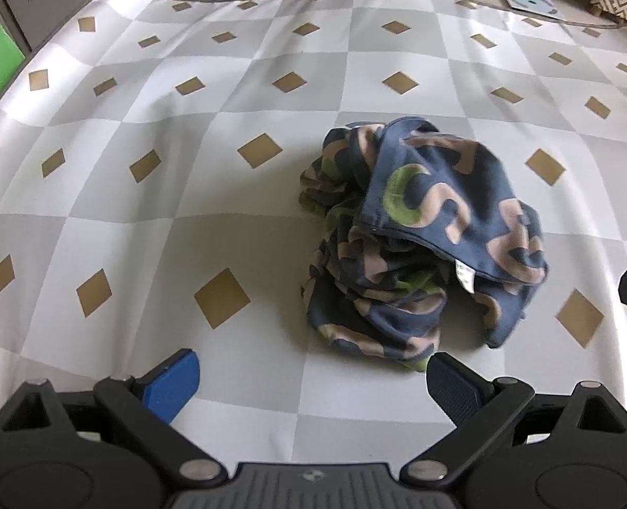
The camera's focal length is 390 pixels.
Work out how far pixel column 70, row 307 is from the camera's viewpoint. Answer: 38.1 centimeters
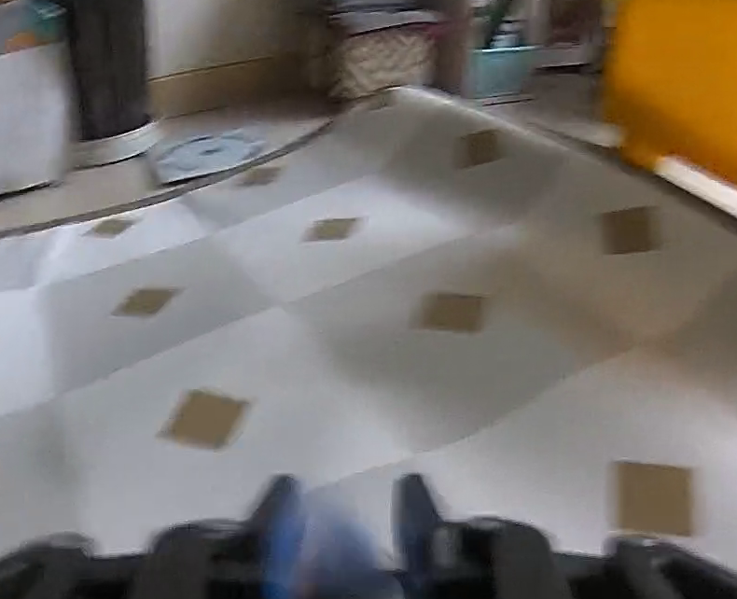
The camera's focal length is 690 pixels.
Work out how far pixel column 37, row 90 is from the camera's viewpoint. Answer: 132.0 centimeters
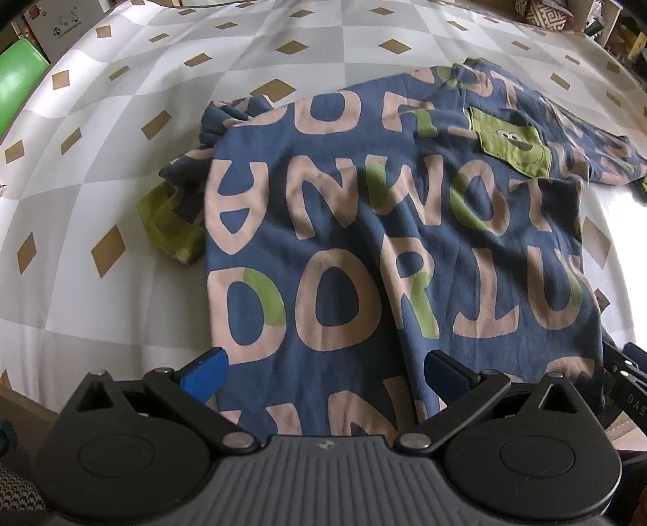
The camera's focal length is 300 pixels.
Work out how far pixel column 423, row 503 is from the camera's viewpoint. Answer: 4.1 centimeters
